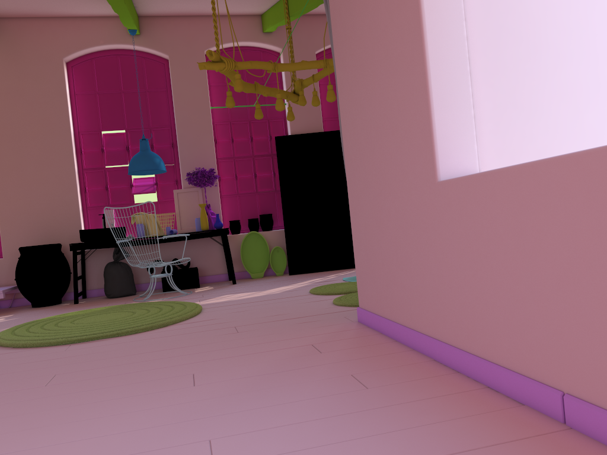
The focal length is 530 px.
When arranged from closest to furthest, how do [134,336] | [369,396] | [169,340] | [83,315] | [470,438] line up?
1. [470,438]
2. [369,396]
3. [169,340]
4. [134,336]
5. [83,315]

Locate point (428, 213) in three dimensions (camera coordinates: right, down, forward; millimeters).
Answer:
(642, -102, 2694)

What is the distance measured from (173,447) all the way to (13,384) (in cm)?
170

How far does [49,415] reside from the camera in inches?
98.6

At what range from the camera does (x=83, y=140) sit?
7.94 m

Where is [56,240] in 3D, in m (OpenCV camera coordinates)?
(-3.60, 0.10, 7.66)

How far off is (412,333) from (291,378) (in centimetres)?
77

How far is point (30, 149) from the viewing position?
7.58 meters

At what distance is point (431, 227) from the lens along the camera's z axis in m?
2.68

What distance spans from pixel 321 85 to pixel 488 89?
634 cm

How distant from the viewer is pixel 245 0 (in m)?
6.86

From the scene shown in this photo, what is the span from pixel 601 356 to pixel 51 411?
239 centimetres

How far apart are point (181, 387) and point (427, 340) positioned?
4.36 ft

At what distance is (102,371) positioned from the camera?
323cm

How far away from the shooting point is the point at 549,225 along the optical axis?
182 centimetres

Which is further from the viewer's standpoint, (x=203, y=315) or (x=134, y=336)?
(x=203, y=315)

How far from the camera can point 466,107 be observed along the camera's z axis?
261 centimetres

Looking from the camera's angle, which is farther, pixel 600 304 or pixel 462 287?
pixel 462 287

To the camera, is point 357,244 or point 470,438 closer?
point 470,438

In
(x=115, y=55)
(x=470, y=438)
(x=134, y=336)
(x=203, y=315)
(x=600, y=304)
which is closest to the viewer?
(x=600, y=304)

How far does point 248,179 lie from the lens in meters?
8.50

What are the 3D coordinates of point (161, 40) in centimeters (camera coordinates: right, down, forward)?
(-216, -293, 799)

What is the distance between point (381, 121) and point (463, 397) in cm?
169
